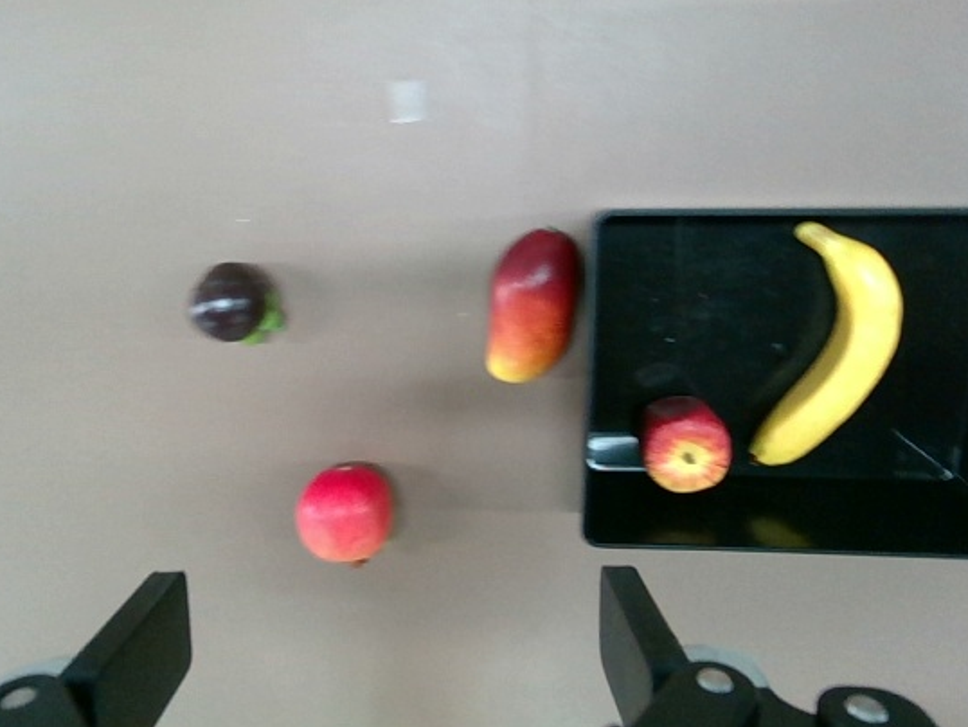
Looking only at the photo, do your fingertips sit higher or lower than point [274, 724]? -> Higher
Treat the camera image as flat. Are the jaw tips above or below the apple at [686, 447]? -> Below
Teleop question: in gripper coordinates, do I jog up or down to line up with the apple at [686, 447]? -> Down
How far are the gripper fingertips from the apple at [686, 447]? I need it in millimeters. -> 400 millimeters
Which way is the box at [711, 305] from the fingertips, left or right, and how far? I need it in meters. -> Right: 0.221 meters
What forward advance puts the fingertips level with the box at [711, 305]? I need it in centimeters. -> 38.8 centimeters
